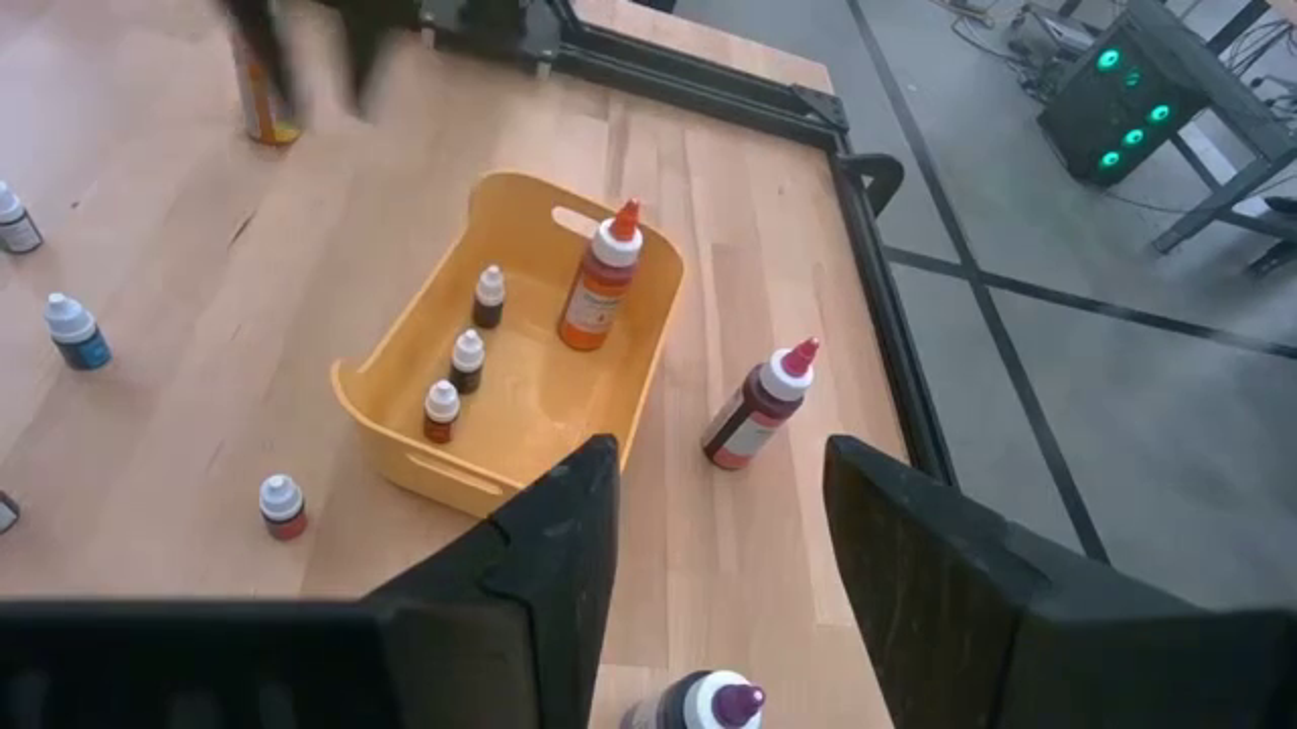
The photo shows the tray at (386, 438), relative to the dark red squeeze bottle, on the left.
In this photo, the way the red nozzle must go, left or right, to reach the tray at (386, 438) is left.
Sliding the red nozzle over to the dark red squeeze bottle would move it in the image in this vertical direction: down.
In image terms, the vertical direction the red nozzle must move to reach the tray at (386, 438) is down.
